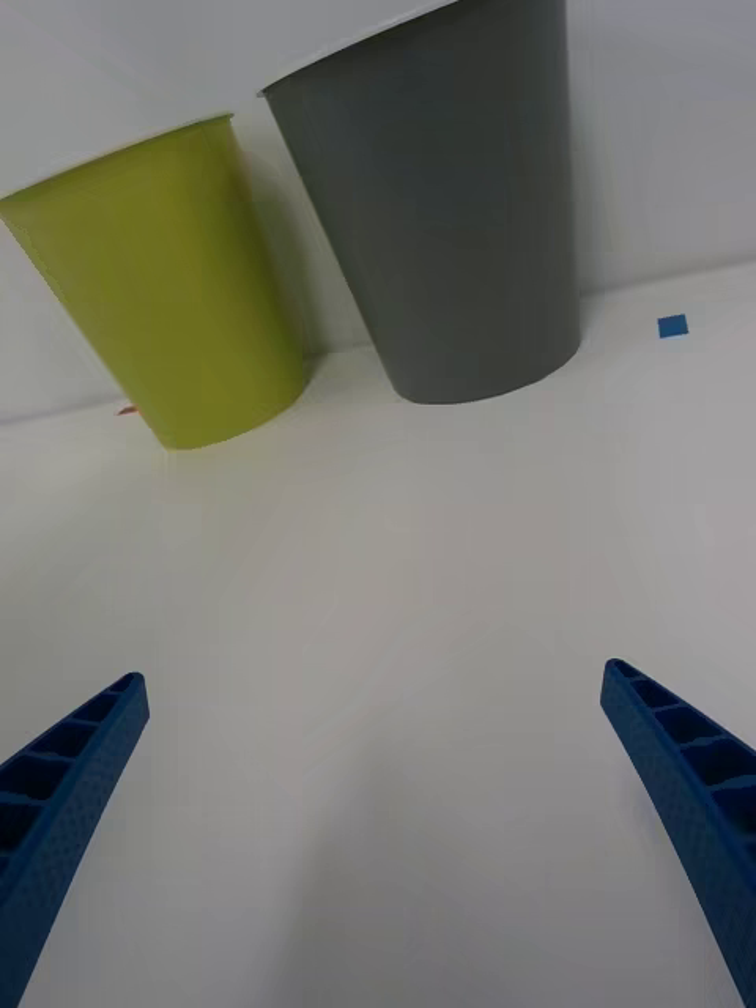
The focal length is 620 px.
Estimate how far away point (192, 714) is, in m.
0.29
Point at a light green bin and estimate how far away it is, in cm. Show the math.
Position in the image: (169, 263)
Endpoints: (110, 154), (212, 441)
Apparent size = √((212 - 110)² + (441 - 154)²) = 305 px
Physical size ≈ 23.0 cm
Distance from the camera = focal length · physical size / apparent size = 620 · 23.0 / 305 = 46.8 cm
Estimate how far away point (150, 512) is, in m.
0.48
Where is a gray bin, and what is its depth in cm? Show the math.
Position in the image: (441, 177)
Endpoints: (403, 24), (555, 368)
Apparent size = √((555 - 403)² + (368 - 24)²) = 376 px
Physical size ≈ 23.7 cm
Distance from the camera = focal length · physical size / apparent size = 620 · 23.7 / 376 = 39.1 cm
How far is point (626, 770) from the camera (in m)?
0.20
